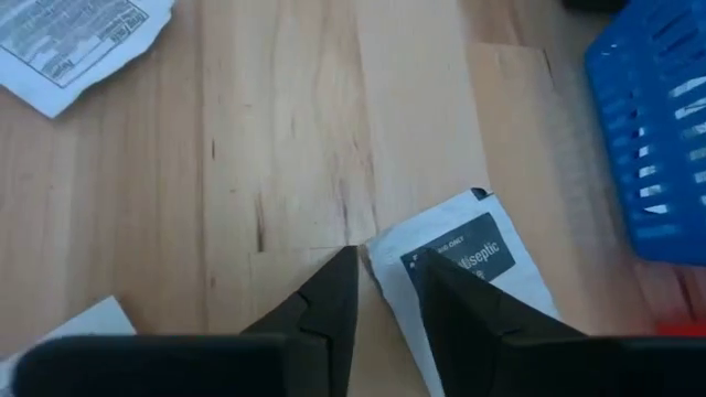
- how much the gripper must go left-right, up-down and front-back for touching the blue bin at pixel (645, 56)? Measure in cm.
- 8.8cm to the right, then 5.9cm up, then 3.3cm forward
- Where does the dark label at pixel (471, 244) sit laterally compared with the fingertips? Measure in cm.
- 2.9cm to the right
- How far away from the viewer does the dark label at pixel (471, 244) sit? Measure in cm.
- approx. 11.9cm
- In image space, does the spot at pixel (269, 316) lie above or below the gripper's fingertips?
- below
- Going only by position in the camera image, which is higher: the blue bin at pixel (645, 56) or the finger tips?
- the blue bin at pixel (645, 56)
